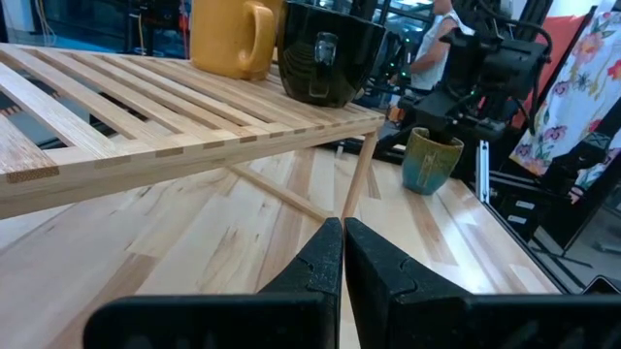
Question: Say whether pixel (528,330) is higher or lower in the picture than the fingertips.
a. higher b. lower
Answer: b. lower

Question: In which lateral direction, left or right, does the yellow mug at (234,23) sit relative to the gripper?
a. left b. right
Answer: a. left

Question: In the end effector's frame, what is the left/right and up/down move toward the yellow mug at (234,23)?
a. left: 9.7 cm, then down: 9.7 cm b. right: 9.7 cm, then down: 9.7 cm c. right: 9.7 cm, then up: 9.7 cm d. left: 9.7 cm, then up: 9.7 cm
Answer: d. left: 9.7 cm, then up: 9.7 cm

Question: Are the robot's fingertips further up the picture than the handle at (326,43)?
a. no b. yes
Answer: a. no

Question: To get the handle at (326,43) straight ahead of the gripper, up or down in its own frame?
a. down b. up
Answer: b. up

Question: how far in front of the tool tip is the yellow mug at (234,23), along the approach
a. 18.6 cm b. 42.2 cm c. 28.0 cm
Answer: c. 28.0 cm

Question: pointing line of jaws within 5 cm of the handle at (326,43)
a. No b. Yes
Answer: a. No

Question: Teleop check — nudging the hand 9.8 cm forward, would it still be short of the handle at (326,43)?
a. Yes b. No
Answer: a. Yes

